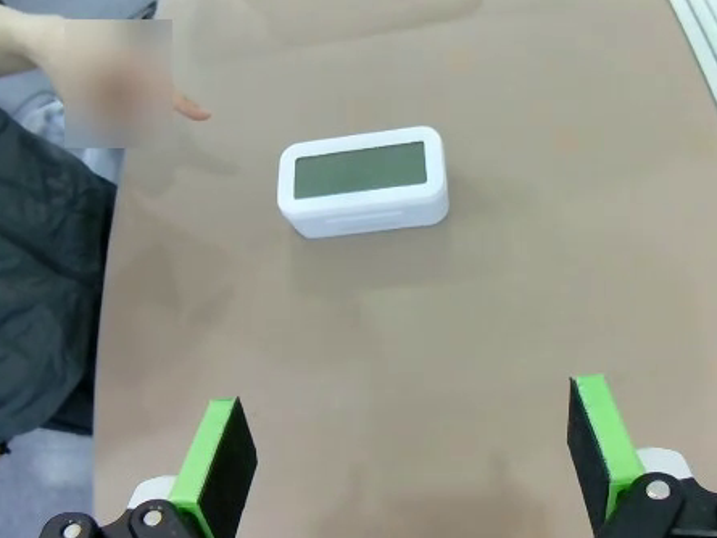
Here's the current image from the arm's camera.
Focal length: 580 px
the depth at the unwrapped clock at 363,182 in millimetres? 459
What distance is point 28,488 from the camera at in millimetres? 1460
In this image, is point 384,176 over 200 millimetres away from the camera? Yes
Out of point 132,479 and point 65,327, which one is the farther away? point 65,327
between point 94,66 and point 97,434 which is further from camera point 97,434
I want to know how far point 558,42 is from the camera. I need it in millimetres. 522
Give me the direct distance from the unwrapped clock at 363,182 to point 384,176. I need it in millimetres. 17
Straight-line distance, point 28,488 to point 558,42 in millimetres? 1741
